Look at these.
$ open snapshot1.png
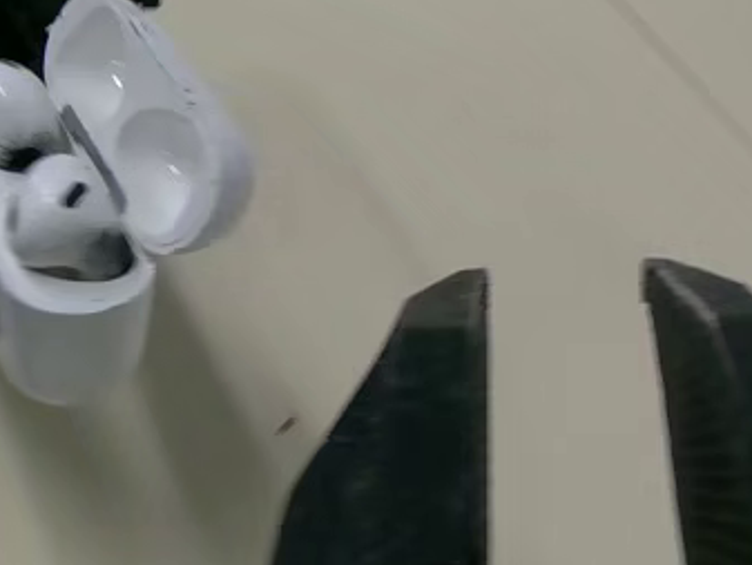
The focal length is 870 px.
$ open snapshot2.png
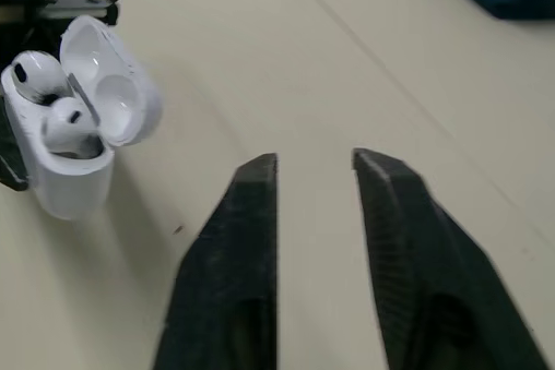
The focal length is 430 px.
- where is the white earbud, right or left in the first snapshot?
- Left.
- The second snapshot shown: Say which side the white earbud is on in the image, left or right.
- Left.
